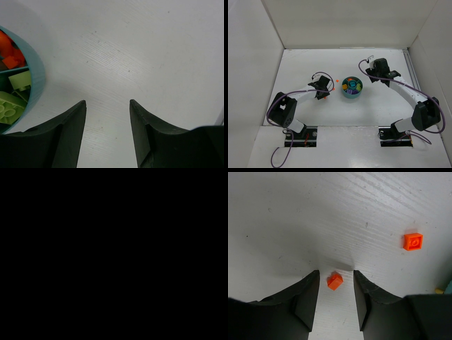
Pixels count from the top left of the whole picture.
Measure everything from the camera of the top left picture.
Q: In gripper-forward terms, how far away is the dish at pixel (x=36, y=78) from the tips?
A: That'd be 4.0cm.
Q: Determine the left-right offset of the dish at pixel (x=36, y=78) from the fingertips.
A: Something like 9.3cm left.
